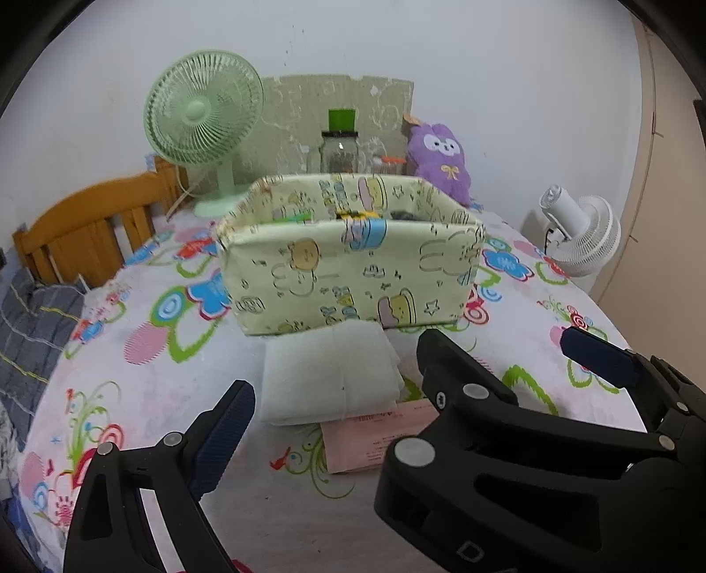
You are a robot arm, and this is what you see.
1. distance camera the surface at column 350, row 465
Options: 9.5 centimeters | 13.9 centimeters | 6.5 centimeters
13.9 centimeters
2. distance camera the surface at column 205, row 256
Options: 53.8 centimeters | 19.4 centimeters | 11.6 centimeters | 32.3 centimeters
32.3 centimeters
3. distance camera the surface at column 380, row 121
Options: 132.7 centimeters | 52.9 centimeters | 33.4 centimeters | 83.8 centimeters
52.9 centimeters
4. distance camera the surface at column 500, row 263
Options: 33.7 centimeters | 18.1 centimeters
33.7 centimeters
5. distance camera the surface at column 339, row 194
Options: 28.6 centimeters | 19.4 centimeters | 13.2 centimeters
28.6 centimeters
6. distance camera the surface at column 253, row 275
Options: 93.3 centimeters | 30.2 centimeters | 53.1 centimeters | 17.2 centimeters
17.2 centimeters
